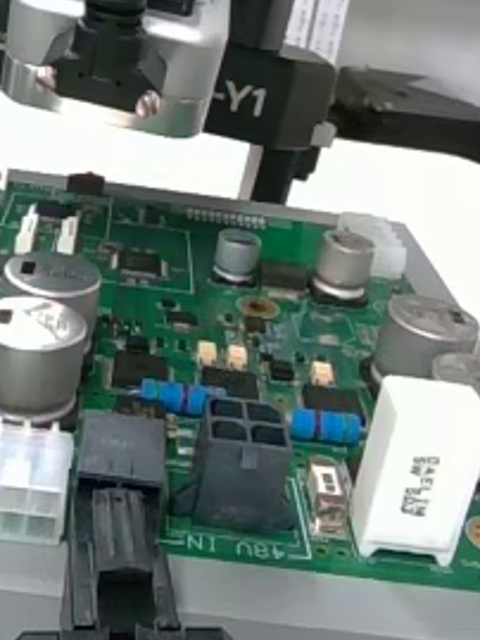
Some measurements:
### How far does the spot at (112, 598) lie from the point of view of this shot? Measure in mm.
It's roughly 113mm from the lens.

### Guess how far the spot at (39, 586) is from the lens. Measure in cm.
Its depth is about 12.1cm.

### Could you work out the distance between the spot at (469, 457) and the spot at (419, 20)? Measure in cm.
The distance is about 287.0cm.

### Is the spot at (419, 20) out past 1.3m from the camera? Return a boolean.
true

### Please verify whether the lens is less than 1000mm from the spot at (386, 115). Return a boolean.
false

